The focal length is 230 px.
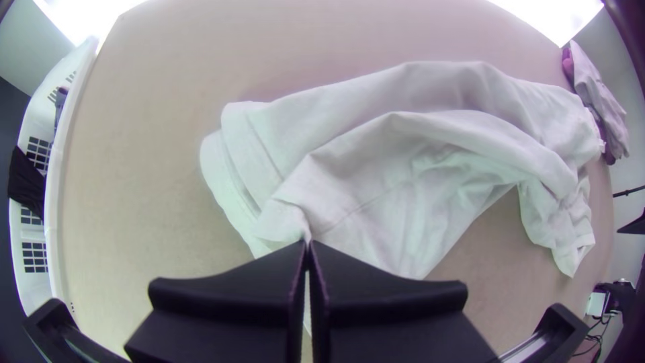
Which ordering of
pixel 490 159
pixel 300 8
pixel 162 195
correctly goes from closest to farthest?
pixel 490 159 < pixel 162 195 < pixel 300 8

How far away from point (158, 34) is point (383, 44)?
0.905 ft

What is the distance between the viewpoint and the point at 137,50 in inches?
7.96

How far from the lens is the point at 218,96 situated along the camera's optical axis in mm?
186

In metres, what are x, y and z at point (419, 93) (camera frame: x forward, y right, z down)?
(0.158, 0.090, -0.074)

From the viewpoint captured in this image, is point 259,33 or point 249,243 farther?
point 259,33

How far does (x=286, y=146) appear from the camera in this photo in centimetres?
15.2

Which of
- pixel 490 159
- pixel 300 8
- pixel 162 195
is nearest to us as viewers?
pixel 490 159

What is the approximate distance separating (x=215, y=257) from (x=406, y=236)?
0.474 ft

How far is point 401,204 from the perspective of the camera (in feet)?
0.516

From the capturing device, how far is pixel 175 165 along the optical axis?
0.576 feet

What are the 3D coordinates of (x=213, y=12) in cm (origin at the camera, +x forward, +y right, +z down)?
(20.8, -11.4, -21.3)

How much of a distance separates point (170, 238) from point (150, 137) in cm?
9.8

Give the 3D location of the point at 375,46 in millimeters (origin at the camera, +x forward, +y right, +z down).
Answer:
(196, 70, -141)

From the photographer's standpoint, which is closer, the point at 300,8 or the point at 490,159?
the point at 490,159

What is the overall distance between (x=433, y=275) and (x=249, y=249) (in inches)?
5.84

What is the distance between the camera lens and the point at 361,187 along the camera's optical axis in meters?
0.155

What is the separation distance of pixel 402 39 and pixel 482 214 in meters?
0.197

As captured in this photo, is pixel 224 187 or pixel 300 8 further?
pixel 300 8

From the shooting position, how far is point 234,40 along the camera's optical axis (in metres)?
0.198

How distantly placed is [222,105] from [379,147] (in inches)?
5.29

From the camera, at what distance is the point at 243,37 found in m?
0.198

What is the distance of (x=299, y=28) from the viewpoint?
0.200 meters
